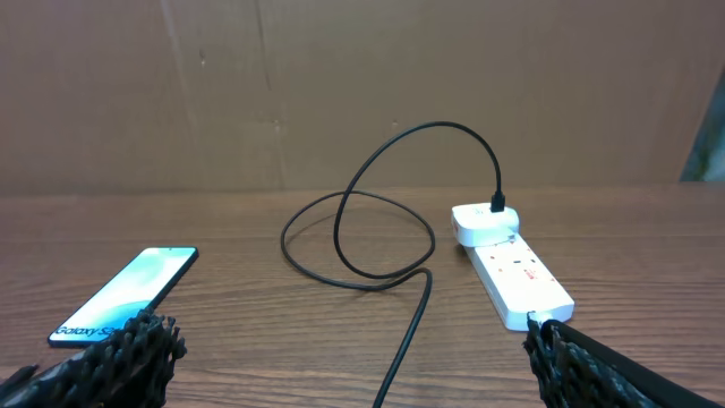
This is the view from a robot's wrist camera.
Horizontally, the gripper falls on this side of the socket in the photo: left
The gripper is, relative to the phone in this image, on the right.
